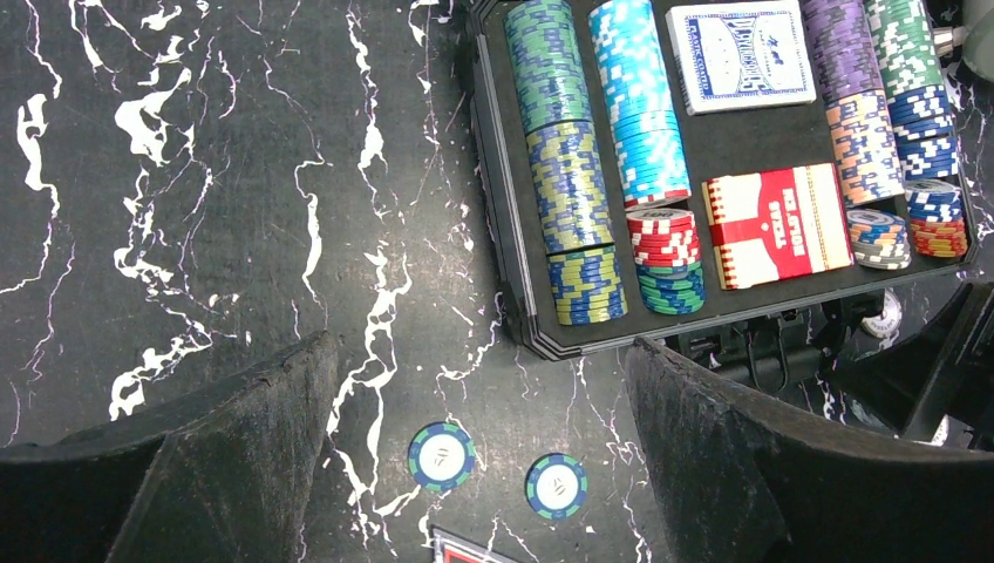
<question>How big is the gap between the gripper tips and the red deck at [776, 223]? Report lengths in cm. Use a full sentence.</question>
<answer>Distance from the claw tips to the red deck at [776, 223] is estimated at 23.6 cm.</answer>
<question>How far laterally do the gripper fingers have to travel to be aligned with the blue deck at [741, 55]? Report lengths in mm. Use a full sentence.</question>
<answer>The TCP must translate sideways to align with the blue deck at [741, 55], by 156 mm to the right.</answer>
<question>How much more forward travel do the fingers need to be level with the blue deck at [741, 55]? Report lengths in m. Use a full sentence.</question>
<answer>Depth-wise, along the approach, the blue deck at [741, 55] lies in front of the fingers by 0.221 m.</answer>
